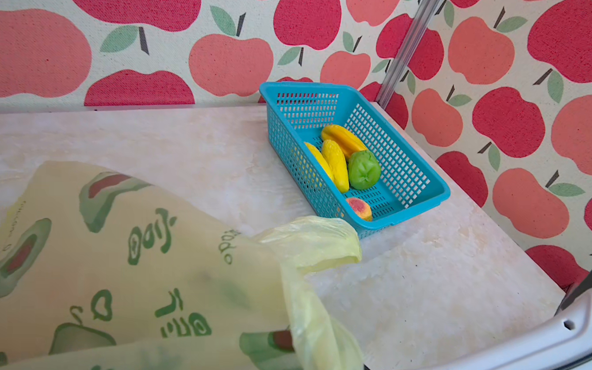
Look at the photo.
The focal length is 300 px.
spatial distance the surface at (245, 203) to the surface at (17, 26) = 0.383 m
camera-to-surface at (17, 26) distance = 0.479 m
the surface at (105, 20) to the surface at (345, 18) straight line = 0.492 m
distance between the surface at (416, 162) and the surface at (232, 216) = 0.366 m
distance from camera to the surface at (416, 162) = 0.576 m
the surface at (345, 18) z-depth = 0.732 m
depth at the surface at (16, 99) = 0.536 m
